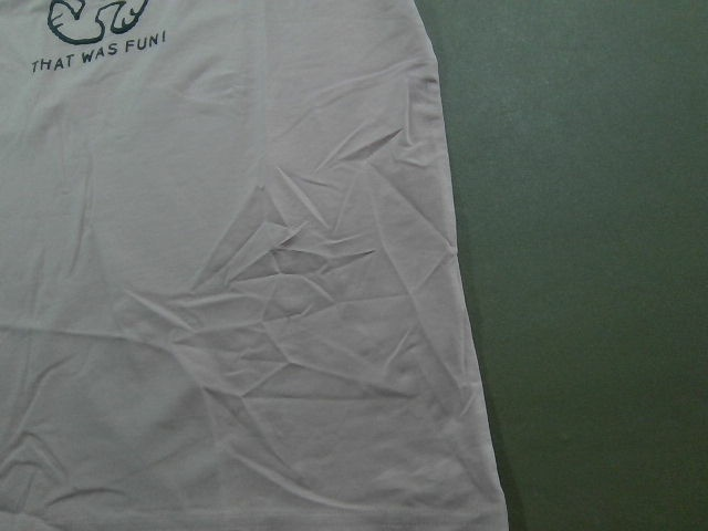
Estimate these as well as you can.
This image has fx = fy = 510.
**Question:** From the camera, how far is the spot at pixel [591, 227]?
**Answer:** 10.5 inches

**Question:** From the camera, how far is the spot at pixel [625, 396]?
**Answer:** 9.6 inches

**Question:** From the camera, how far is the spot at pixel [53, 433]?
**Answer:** 11.5 inches

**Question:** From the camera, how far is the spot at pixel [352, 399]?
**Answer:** 10.5 inches

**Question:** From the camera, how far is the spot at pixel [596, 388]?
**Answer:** 9.7 inches

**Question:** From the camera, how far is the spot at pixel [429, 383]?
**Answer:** 10.3 inches

